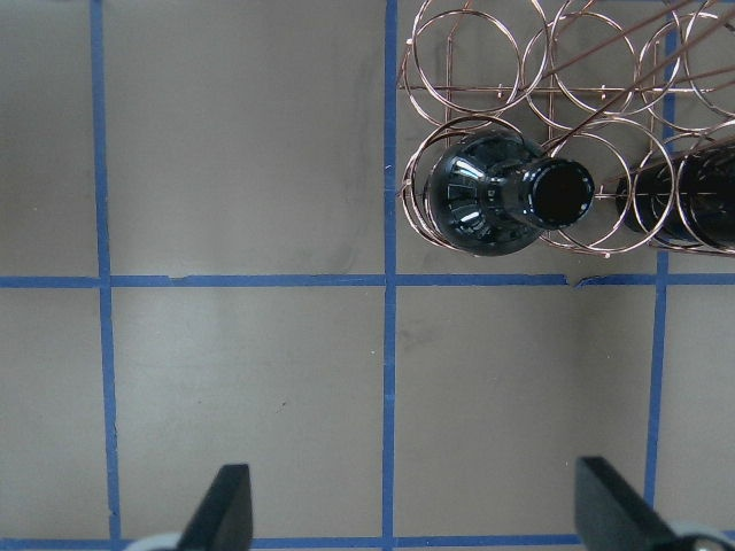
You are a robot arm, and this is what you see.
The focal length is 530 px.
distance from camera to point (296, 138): 44.7 centimetres
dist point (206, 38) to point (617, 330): 43.0 centimetres
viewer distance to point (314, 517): 47.9 centimetres
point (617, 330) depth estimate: 46.7 centimetres
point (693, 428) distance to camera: 47.7 centimetres
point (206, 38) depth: 43.8 centimetres
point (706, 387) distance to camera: 47.4 centimetres
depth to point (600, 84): 44.6 centimetres
